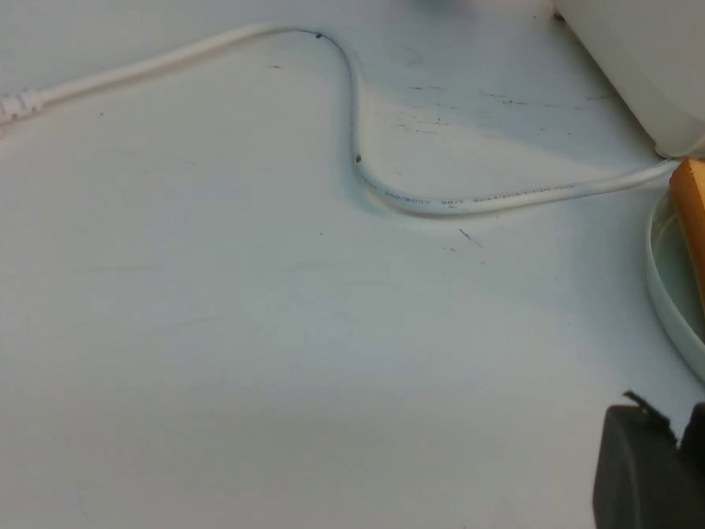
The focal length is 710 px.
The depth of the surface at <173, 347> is 24 centimetres.
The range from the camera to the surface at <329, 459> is 22 centimetres.
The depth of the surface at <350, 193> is 32 centimetres.
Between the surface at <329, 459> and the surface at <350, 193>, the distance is 13 centimetres.
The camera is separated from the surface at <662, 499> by 9 centimetres.
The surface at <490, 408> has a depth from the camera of 24 centimetres.
